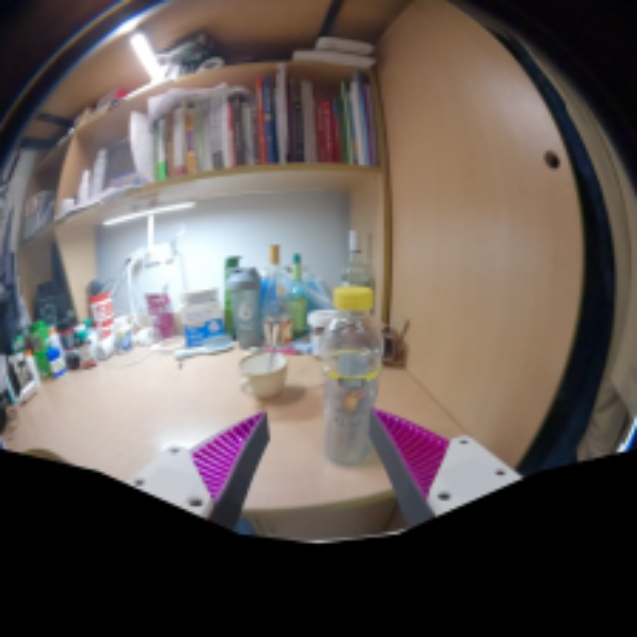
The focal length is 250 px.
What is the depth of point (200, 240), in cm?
81.5
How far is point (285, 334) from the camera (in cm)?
66.7
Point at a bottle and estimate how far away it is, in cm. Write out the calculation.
Position in the image: (354, 342)
Edges: (325, 376), (376, 376)
Size in the image = 376 - 325 = 51 px
Physical size ≈ 5.5 cm
Depth = focal length · physical size / size in the image = 250 · 5.5 / 51 = 27.0 cm
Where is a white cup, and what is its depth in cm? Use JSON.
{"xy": [260, 379], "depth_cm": 41.5}
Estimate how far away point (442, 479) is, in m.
0.068
